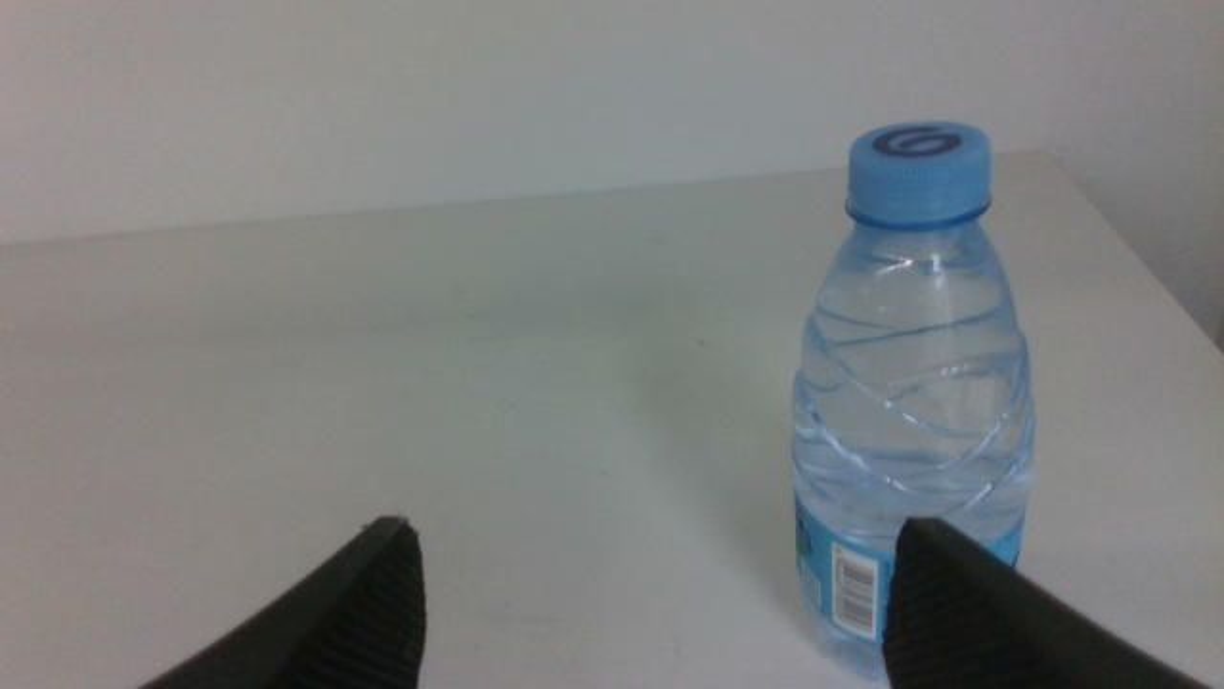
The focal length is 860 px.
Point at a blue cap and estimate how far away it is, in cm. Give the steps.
Location: (920, 161)
Endpoints: (850, 176), (989, 176)
Apparent size = 989 - 850 = 139 px
True size ≈ 2.9 cm
Distance = focal length · true size / apparent size = 860 · 2.9 / 139 = 17.9 cm
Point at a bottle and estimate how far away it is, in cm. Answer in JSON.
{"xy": [911, 443], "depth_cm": 21.2}
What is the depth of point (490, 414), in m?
0.41
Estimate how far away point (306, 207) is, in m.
0.66
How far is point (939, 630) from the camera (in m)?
0.10
